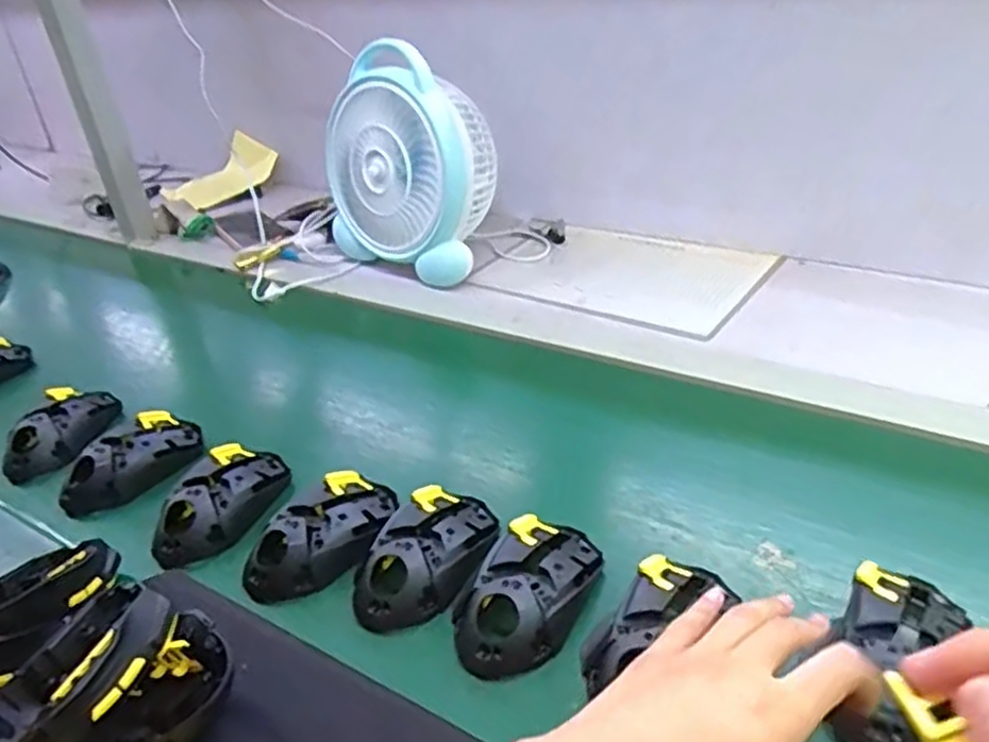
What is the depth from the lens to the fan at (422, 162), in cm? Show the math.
Edges: (419, 51), (419, 280)
Actual span parallel to the image plane ≈ 27.2 cm
Span in pixels = 280 - 51 = 229 px
Focal length ≈ 760 px
Distance = focal length × actual span / span in pixels = 760 × 27.2 / 229 = 90.3 cm
